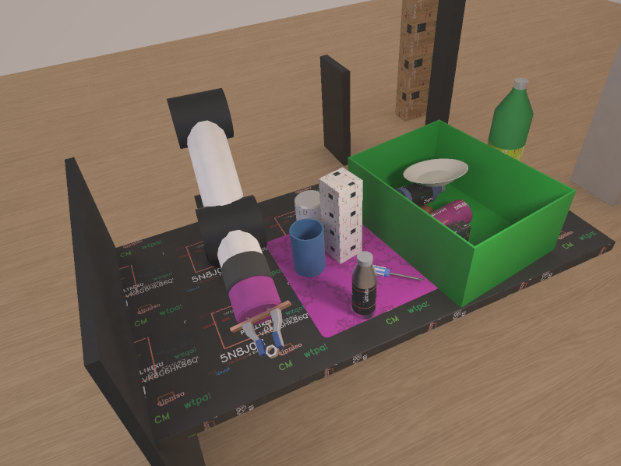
the depth at the plate at (435, 171)? Write numbers in words.
one hundred nineteen centimetres
Which has the lower depth value, the surface at (435, 114) or the mug at (308, 250)?
the mug at (308, 250)
How far is the surface at (259, 238) from where the picture was taken? Write numbers in words.
seventy-five centimetres
Could you tell me how far apart the box at (341, 213) and the mug at (308, 250) really are? Write numbers in words.
eleven centimetres
I want to know how far the box at (341, 213) is from the camera. Write numbers in words.
one hundred centimetres
how far away is the plate at (435, 171) from the surface at (366, 208)
Write numbers in words.
twenty-one centimetres
What depth does the camera see the bottle at (364, 287) at? Write numbers in words.
ninety-one centimetres
